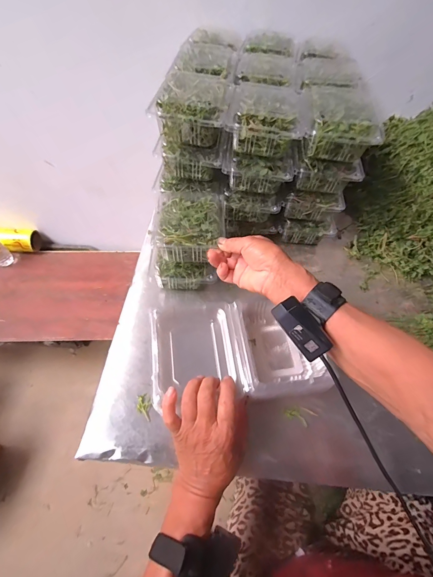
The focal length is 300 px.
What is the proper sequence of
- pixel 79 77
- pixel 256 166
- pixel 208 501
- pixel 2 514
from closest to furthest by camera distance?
pixel 208 501 → pixel 256 166 → pixel 79 77 → pixel 2 514

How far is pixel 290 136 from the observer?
432 mm

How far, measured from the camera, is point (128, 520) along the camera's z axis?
0.986 metres

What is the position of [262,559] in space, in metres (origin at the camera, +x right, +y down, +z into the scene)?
(0.064, 0.376, 0.420)

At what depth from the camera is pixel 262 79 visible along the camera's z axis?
0.523 m

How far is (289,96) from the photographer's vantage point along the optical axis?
1.615ft

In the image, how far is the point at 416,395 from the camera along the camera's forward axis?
288mm

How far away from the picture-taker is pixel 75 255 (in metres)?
1.204

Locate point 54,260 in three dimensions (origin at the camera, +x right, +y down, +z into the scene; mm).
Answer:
(-636, -110, 1191)

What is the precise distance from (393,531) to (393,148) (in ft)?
2.569

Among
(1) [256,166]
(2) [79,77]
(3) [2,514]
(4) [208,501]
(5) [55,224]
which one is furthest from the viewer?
(5) [55,224]

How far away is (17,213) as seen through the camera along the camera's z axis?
3.981 ft

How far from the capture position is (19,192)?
1172 millimetres

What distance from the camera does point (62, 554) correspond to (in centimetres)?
92.6

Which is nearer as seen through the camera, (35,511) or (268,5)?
(268,5)

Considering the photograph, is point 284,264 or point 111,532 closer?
point 284,264

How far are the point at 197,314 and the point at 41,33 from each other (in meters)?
0.865

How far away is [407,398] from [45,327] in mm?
1063

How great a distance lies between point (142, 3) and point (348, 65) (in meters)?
0.551

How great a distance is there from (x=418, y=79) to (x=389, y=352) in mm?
772

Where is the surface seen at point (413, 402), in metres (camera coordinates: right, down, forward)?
(0.189, 0.110, 0.291)

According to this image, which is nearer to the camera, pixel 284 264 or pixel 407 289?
pixel 284 264

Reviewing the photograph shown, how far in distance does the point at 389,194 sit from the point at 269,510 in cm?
69.6
